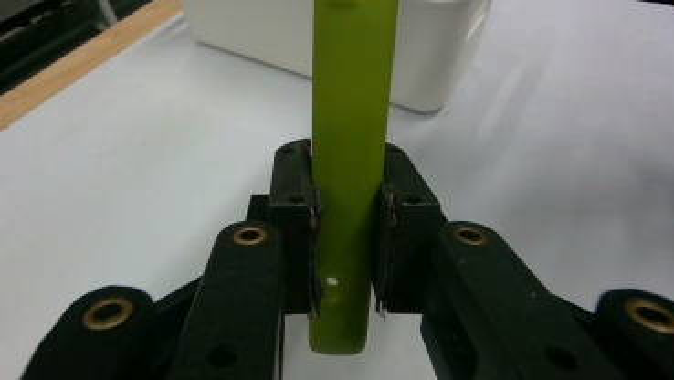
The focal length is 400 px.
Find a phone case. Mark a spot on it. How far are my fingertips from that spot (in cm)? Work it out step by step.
Where the fingertips would meet: at (335, 184), depth ≈ 11.2 cm
Phone case: at (353, 125), depth ≈ 8.4 cm
Ahead = object depth − fingertip depth = 8.4 − 11.2 = -2.8 cm
Right of the fingertips ≈ 0.1 cm
Down from the fingertips ≈ -1.4 cm
Straight-line distance = √(ahead² + right² + down²) = √((-2.8)² + 0.1² + (-1.4)²) = 3.1 cm
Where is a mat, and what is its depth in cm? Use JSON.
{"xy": [95, 168], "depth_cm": 30.0}
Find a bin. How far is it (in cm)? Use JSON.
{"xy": [278, 4], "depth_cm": 29.4}
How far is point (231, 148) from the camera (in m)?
0.297
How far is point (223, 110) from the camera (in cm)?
32.7
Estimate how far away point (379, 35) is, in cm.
7.8
